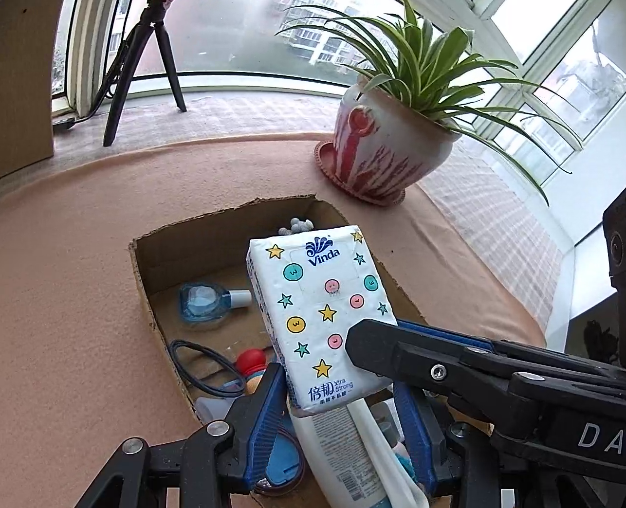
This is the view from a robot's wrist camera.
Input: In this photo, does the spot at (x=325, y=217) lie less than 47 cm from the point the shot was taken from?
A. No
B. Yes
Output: B
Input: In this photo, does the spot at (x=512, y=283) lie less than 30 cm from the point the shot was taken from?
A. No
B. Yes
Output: A
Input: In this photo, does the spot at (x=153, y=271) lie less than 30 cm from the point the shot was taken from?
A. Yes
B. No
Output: A
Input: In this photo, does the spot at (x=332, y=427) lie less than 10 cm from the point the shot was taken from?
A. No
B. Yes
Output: A
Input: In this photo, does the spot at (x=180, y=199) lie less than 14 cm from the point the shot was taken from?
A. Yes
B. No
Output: B
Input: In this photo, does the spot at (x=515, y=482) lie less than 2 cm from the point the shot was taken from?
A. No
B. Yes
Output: A
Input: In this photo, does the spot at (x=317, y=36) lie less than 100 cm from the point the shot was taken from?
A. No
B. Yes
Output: B
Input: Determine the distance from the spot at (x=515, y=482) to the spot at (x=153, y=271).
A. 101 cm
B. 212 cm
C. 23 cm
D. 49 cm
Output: C
